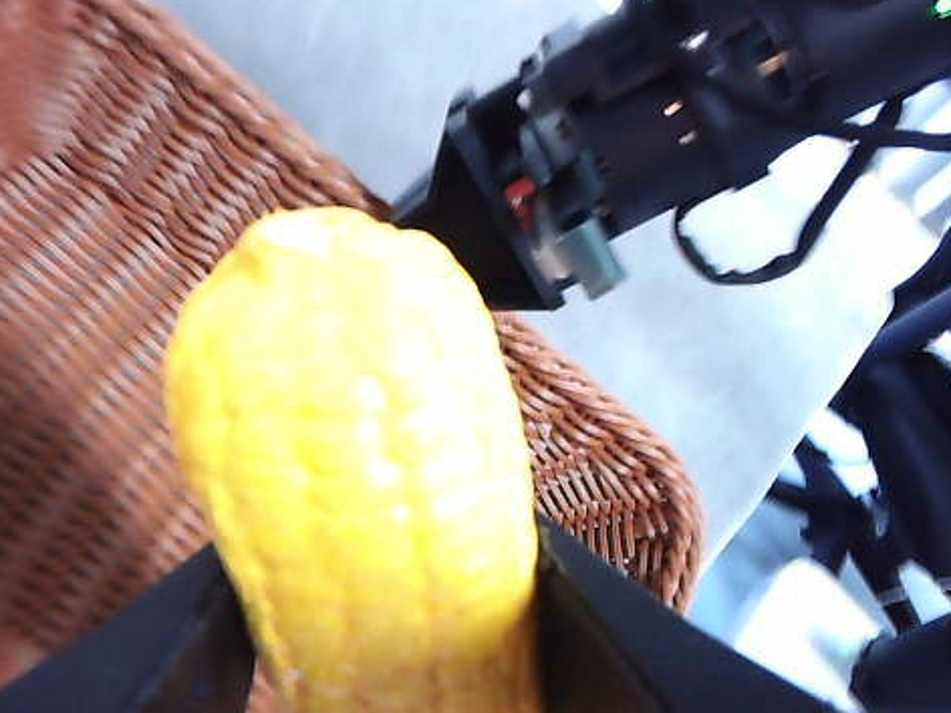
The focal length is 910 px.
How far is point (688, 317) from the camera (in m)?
0.602
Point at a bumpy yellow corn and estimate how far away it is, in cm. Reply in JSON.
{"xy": [349, 480], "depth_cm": 9.1}
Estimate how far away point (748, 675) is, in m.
0.081
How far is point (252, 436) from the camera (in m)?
0.091
